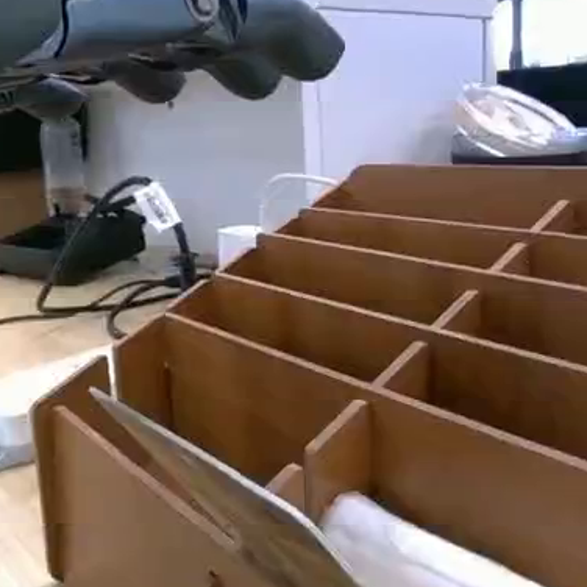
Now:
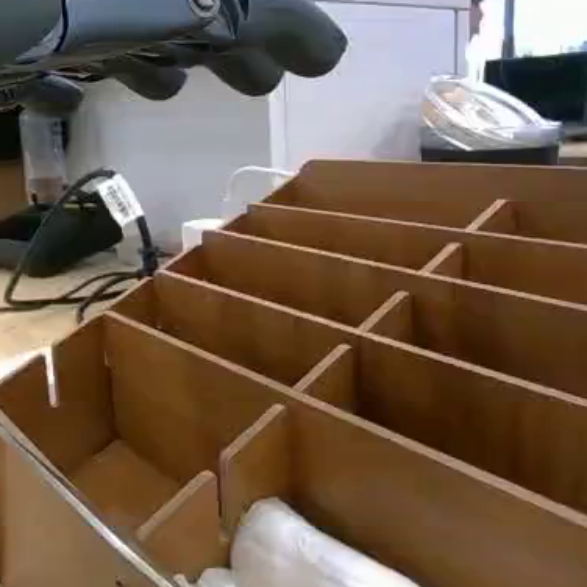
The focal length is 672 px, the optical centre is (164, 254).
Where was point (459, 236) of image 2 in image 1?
[525, 236]
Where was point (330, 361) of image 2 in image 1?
[407, 357]
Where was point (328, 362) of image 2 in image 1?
[405, 359]
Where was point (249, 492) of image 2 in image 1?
[330, 485]
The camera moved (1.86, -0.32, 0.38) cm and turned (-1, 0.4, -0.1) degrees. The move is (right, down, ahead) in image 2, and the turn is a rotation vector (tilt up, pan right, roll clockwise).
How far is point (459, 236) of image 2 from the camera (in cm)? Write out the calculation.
Same point in image 1: (525, 236)
Lens distortion: small
Without the rotation = (525, 236) rotated by (1, -0.4, 0.1) degrees = (519, 225)
Disparity in x = 519 - 459 = 60 px
Pixels from centre = 519 - 164 = 355 px
Depth = (focal length · move right - pixels from centre · move ahead) / disparity = (672 · 1.86 - 355 · 0.38) / 60 = (1249.92 - 134.9) / 60 = 1115.02 / 60 = 18.6 cm
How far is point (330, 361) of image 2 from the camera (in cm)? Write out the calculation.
Same point in image 1: (407, 357)
Lens distortion: small
Without the rotation = (407, 357) rotated by (1, -0.4, 0.1) degrees = (401, 345)
Disparity in x = 401 - 330 = 71 px
Pixels from centre = 401 - 164 = 237 px
Depth = (focal length · move right - pixels from centre · move ahead) / disparity = (672 · 1.86 - 237 · 0.38) / 71 = (1249.92 - 90.06) / 71 = 1159.86 / 71 = 16.3 cm
